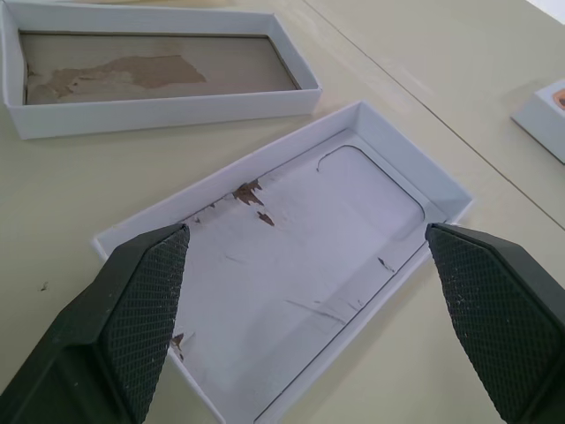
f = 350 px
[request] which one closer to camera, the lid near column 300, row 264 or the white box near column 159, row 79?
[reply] lid
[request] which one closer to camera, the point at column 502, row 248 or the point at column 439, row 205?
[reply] point at column 502, row 248
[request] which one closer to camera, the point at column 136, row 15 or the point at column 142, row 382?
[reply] point at column 142, row 382
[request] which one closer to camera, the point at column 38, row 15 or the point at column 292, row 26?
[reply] point at column 38, row 15
